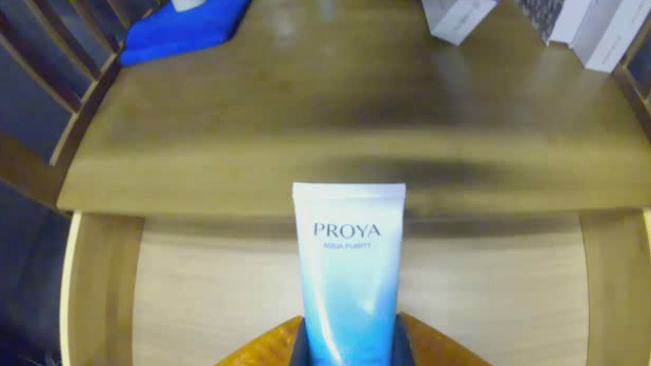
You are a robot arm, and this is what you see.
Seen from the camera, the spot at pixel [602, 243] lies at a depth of 23.9 cm.
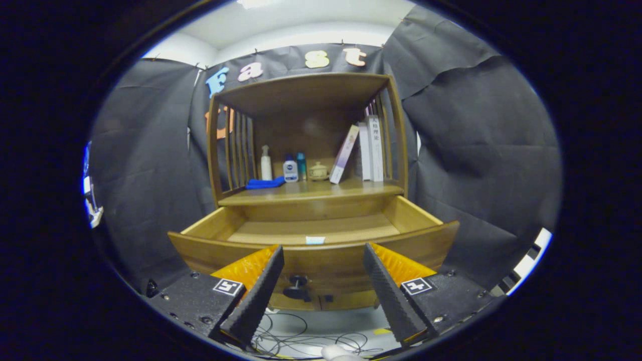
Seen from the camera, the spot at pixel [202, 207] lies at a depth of 98.0 cm.
